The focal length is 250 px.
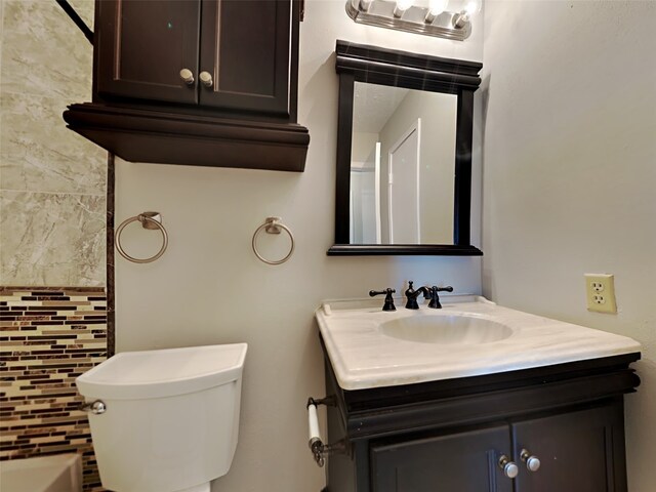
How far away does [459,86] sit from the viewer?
3.59 feet

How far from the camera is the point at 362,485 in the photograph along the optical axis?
489 mm

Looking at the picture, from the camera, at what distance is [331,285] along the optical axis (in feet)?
3.26

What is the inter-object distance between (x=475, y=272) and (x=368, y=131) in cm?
76

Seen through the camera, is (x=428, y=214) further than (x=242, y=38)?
Yes

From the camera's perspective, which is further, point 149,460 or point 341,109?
point 341,109

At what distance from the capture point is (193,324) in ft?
2.93

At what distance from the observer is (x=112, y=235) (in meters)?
0.85

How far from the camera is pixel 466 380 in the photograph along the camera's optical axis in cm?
53

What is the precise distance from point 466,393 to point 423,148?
925 millimetres

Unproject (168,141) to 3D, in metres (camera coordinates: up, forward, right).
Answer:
(0.29, 0.71, -0.44)

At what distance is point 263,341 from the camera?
938 mm

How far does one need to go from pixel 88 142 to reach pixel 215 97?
1.72 ft

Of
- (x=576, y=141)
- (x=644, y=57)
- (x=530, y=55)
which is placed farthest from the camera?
(x=530, y=55)

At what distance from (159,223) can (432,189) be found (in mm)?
1063

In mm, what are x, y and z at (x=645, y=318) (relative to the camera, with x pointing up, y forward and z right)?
(-180, 635, 791)

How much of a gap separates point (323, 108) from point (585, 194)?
2.97ft

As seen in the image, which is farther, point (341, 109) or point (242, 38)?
point (341, 109)

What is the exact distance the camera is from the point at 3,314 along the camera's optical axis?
801 mm

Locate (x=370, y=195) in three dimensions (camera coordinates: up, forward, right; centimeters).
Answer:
(20, 103, 17)

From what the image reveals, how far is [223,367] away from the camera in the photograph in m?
0.72

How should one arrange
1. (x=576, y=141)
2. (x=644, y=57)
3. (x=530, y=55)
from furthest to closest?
(x=530, y=55), (x=576, y=141), (x=644, y=57)

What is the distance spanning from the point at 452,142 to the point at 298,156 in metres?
0.72
